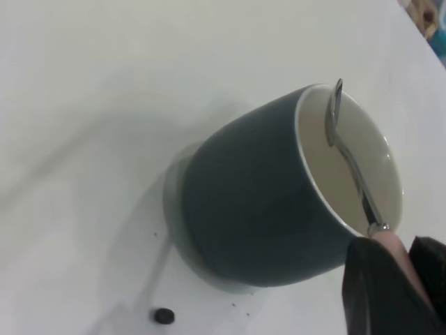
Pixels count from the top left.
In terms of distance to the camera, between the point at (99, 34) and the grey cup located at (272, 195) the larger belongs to the point at (99, 34).
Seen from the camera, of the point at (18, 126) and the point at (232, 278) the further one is the point at (232, 278).
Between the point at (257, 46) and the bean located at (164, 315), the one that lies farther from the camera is the point at (257, 46).
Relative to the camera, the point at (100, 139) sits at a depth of 23 cm.
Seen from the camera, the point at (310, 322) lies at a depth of 27 cm.
